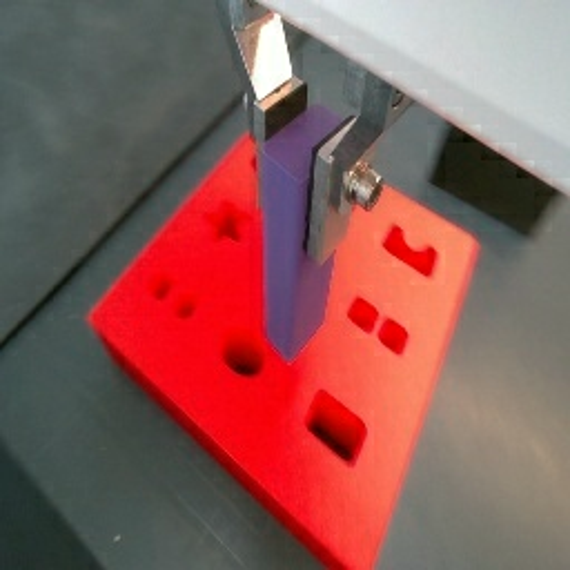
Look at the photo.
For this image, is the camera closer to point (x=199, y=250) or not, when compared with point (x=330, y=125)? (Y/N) N
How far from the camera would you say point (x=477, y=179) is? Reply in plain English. That's 37 centimetres.
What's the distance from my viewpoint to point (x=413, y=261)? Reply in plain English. Looks like 30 centimetres.
